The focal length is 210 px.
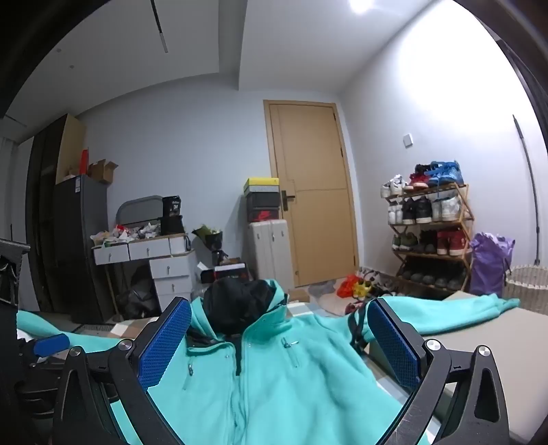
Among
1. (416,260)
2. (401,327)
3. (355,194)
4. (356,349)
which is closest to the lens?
(401,327)

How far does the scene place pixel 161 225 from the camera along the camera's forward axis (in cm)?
141.1

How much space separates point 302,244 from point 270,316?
1.598 m

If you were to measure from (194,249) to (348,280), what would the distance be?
4.427ft

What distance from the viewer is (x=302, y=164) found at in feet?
6.493

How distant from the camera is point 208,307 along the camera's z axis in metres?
0.473

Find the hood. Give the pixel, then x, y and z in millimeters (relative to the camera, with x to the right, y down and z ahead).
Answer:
[236,308], at (-105, 169, 476)

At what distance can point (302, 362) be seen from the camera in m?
0.341

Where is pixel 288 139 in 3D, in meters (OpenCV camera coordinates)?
(0.075, -0.965, 1.934)

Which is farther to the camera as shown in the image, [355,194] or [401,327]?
[355,194]

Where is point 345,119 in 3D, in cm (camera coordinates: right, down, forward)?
(72.6, -132.8, 203.8)

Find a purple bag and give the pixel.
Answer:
(489, 259)

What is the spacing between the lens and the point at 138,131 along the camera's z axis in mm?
1579

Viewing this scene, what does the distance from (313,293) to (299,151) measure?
1.354 m

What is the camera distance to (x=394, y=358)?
79mm

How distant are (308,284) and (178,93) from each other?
7.943 feet

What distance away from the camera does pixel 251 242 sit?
5.065 ft

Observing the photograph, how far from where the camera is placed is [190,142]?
5.648 ft

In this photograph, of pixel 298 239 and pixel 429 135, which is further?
pixel 298 239
